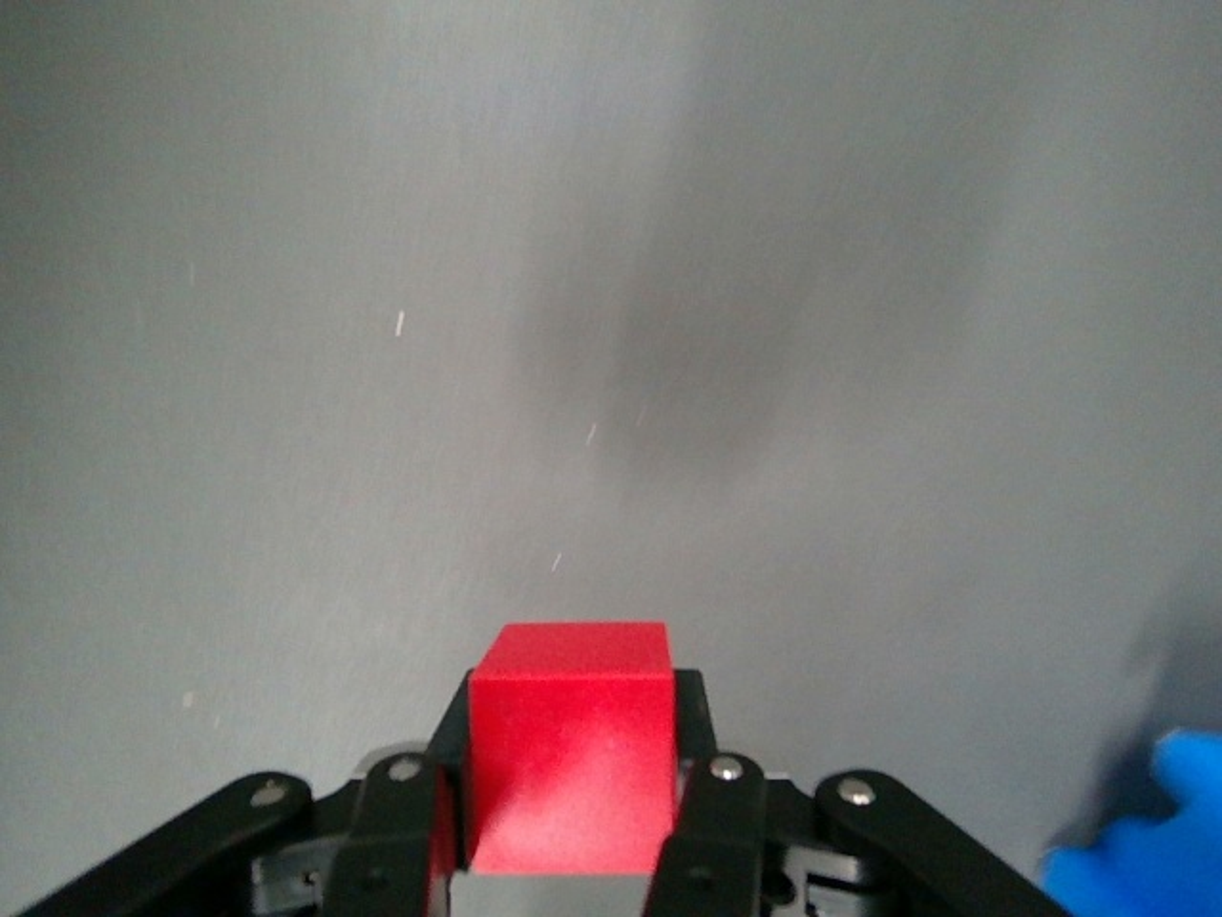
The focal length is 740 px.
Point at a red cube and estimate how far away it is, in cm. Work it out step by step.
Location: (569, 751)
Edges: (466, 748), (676, 748)
Size in the image = 676 - 466 = 210 px
Physical size: about 3.6 cm
Distance from the camera = focal length * physical size / size in the image = 740 * 3.6 / 210 = 12.7 cm
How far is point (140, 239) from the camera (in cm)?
22.2
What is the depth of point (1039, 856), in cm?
28.2
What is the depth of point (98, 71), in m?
0.214
